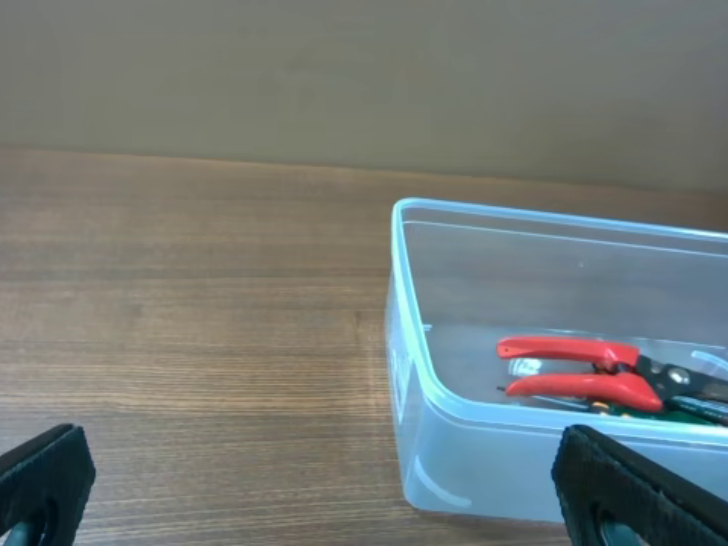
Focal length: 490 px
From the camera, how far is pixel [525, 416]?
approx. 0.204 m

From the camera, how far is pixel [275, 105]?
approx. 0.571 m

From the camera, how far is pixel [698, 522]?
approx. 0.064 m

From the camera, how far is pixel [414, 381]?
approx. 0.234 m

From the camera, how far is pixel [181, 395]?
approx. 0.301 m

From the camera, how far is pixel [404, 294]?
approx. 0.261 m

